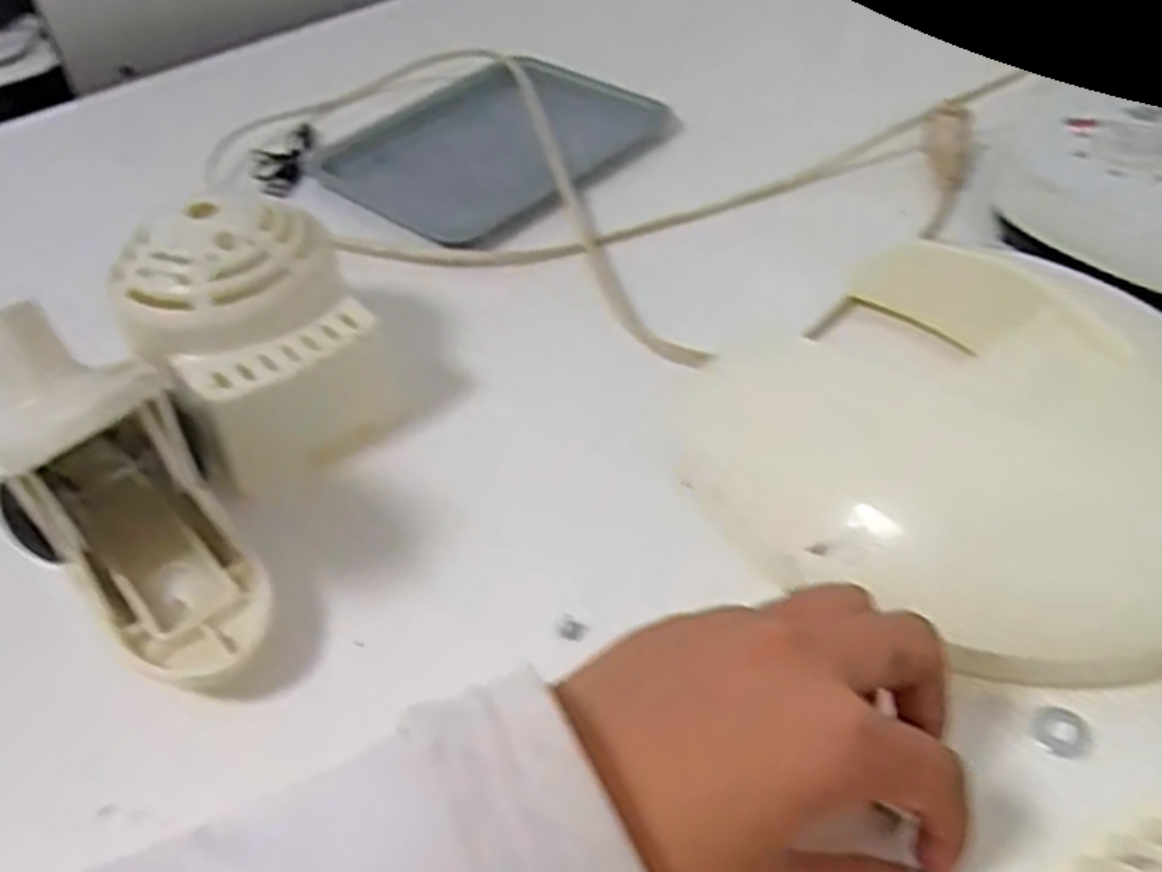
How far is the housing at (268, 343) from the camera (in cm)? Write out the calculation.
Endpoints: (185, 202), (334, 456)
Actual size ≈ 11.1 cm
Size in the image = sqrt((334 - 185)^2 + (456 - 202)^2) = 294 px
Focal length ≈ 1030 px
Depth = focal length * actual size / size in the image = 1030 * 11.1 / 294 = 38.9 cm
